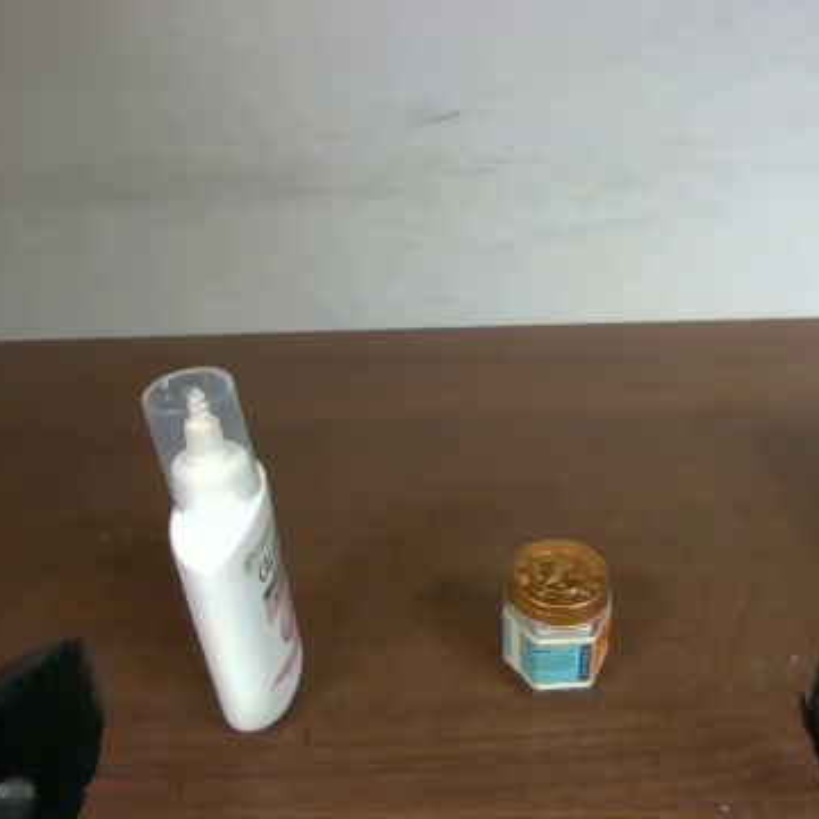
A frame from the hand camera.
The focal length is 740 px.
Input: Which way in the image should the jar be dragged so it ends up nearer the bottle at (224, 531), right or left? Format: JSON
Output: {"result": "left"}
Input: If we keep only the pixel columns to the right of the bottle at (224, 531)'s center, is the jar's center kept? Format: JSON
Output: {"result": "yes"}
